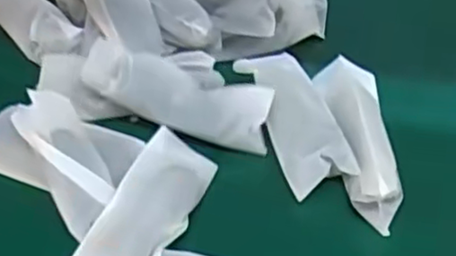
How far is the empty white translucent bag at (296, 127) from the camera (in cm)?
53.1
